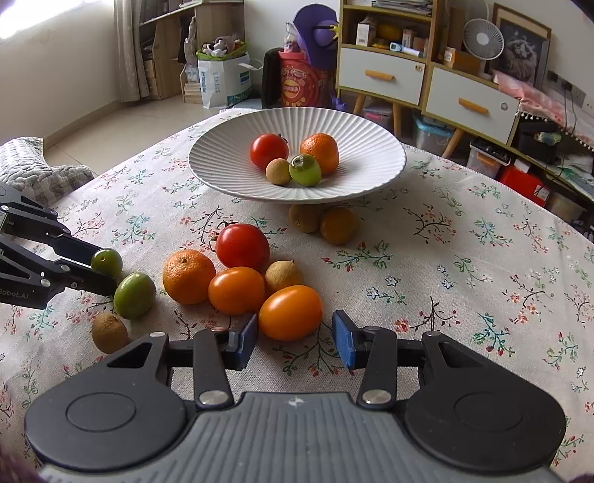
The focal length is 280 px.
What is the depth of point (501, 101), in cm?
67.7
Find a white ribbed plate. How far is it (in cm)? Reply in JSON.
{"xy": [372, 156], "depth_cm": 25.6}
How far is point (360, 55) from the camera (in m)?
0.878
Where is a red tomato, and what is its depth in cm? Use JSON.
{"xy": [242, 245], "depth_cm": 17.5}
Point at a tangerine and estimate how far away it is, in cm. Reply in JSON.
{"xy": [188, 272], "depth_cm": 16.0}
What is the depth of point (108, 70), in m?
1.441
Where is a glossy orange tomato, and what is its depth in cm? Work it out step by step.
Position in the image: (291, 312)
Opposite edges: (259, 313), (322, 313)
Apparent span = 322 - 259 = 63 px
Actual span: about 3.5 cm
Depth = focal length * actual span / apparent span = 280 * 3.5 / 63 = 15.6 cm
